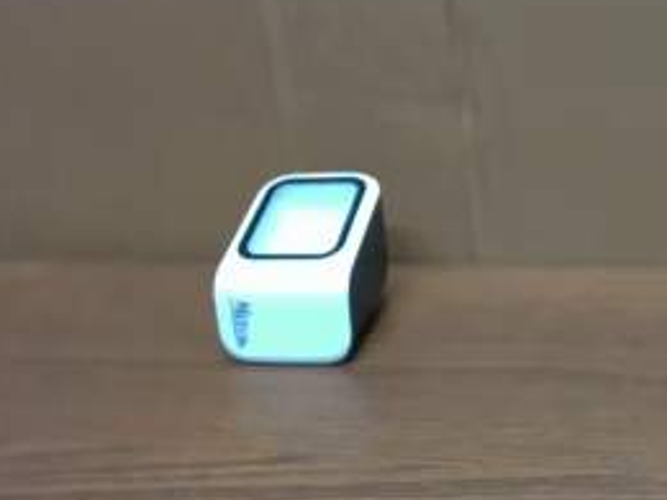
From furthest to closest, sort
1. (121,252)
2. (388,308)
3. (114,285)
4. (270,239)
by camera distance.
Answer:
(121,252) → (114,285) → (388,308) → (270,239)

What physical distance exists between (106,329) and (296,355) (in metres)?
0.175

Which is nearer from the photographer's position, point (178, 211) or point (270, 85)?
point (270, 85)

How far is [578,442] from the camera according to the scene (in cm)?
41.2

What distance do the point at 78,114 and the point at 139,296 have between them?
0.549ft

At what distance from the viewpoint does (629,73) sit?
556 millimetres

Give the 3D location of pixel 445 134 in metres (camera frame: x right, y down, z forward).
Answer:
(0.085, -0.086, 0.627)

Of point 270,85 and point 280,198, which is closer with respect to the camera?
point 280,198

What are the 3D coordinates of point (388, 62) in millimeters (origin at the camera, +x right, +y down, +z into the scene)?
(43, -137, 625)

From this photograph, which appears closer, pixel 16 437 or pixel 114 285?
pixel 16 437

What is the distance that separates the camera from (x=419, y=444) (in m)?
0.438

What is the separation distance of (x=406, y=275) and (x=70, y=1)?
337 millimetres

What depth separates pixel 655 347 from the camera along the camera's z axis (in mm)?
486

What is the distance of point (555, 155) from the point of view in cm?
59.8

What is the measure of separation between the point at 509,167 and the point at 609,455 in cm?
27.4

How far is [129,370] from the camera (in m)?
0.578

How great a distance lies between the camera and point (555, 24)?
1.856 ft

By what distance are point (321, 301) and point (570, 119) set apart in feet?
0.738

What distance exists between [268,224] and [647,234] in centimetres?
27.3

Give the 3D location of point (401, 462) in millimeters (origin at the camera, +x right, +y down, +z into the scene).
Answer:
(36, 109, 426)

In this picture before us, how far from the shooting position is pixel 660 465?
0.383m

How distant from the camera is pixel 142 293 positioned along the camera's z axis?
700 mm

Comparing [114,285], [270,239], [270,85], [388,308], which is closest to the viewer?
[270,239]
